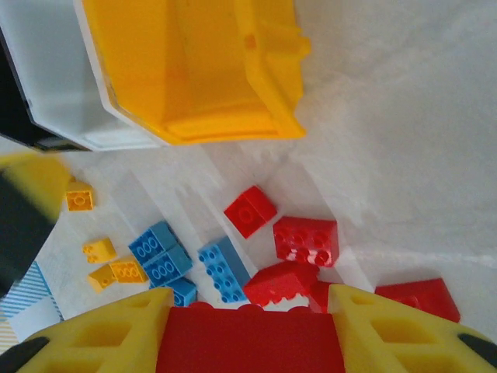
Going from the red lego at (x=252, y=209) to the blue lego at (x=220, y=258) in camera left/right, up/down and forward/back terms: 31 mm left, 51 mm down and 46 mm forward.
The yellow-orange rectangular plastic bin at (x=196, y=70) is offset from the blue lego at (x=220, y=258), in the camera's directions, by 17 mm left, 167 mm up and 43 mm back.
